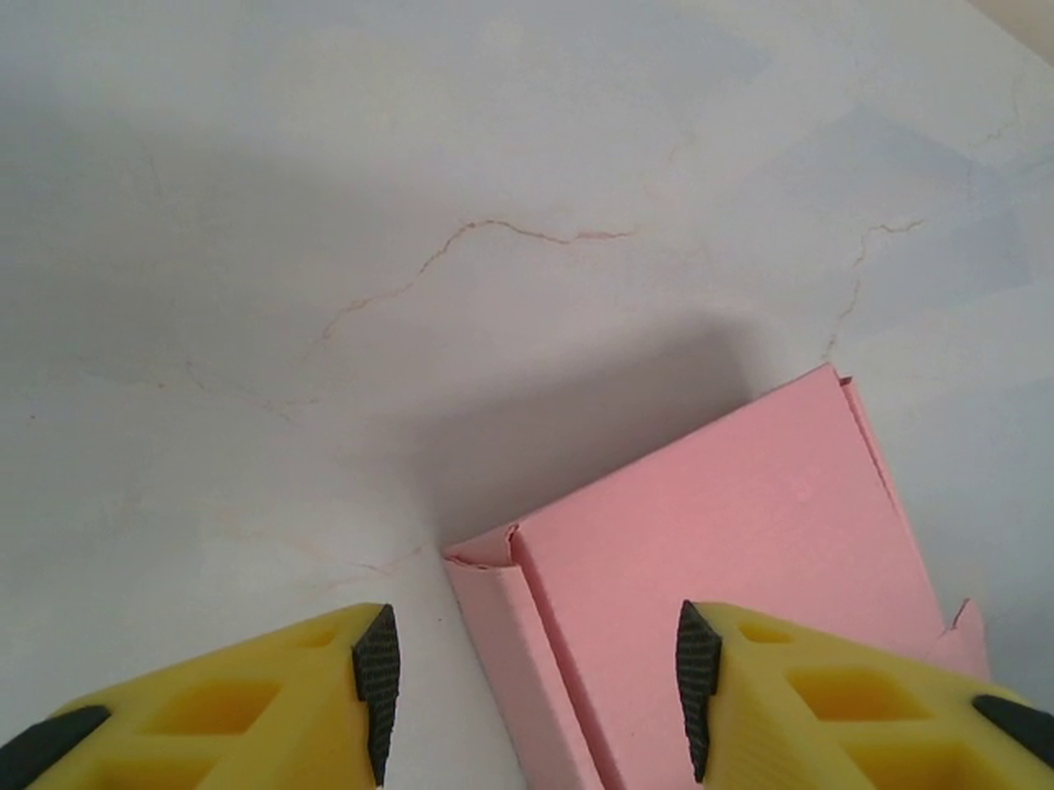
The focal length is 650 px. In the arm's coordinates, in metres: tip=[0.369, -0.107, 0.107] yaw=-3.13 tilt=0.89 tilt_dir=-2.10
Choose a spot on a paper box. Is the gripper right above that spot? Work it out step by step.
Paper box: at (741, 562)
Going straight down, the gripper lands at: (353, 613)
Gap right in the picture ~ 0.098 m
Gap up in the picture ~ 0.012 m
Picture right, in the arm's axes = (cos(yaw), sin(yaw)) = (cos(-3.13), sin(-3.13)) = (-1.000, -0.012)
Picture up, in the arm's axes = (-sin(yaw), cos(yaw)) = (0.012, -1.000)
Move = gap right * picture right + gap up * picture up = 0.098 * (-1.000, -0.012) + 0.012 * (0.012, -1.000) = (-0.098, -0.013) m
Target = tip + move = (0.369, -0.107) + (-0.098, -0.013) = (0.271, -0.120) m
Length of the move = sqrt((-0.098)**2 + (-0.013)**2) = 0.099 m
Lined up (within 0.02 m)? 0.099 >= 0.02, so no
